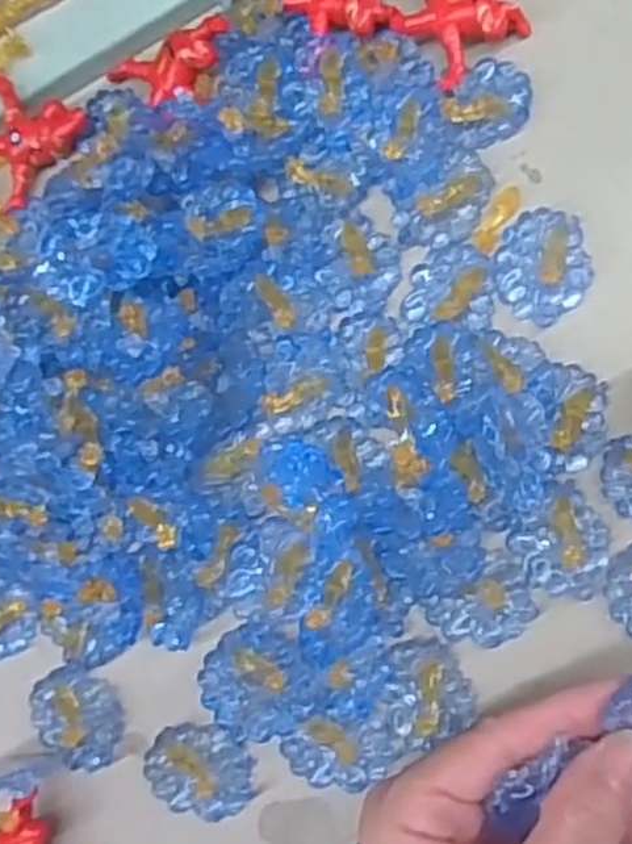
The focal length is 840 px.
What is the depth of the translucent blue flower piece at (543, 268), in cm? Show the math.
Edge pixels: (543, 208), (543, 327)
Real size ≈ 4.0 cm
Apparent size = 327 − 208 = 119 px
Depth = focal length × real size ÷ apparent size = 840 × 4.0 ÷ 119 = 28.2 cm
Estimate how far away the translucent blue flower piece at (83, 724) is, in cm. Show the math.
Edge pixels: (77, 665), (77, 769)
Real size ≈ 3.6 cm
Apparent size = 769 − 665 = 104 px
Depth = focal length × real size ÷ apparent size = 840 × 3.6 ÷ 104 = 29.1 cm
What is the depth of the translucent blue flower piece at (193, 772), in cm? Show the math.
Edge pixels: (143, 770), (253, 770)
Real size ≈ 3.8 cm
Apparent size = 253 − 143 = 110 px
Depth = focal length × real size ÷ apparent size = 840 × 3.8 ÷ 110 = 29.0 cm
